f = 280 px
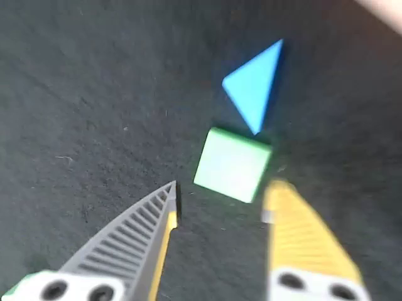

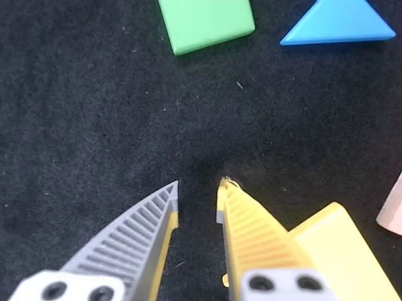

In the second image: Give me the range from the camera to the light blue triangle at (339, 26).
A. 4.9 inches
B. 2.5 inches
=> A
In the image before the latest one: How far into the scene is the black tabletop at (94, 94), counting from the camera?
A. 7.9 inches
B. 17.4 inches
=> A
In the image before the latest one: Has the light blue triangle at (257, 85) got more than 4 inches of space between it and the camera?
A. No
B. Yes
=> B
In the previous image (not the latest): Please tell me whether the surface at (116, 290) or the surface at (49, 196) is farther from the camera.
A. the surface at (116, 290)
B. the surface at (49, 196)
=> B
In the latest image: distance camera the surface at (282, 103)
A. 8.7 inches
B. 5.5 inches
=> B
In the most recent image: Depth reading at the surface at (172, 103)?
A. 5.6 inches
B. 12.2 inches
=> A
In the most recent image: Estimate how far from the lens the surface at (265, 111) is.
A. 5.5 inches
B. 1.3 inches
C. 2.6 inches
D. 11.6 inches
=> A
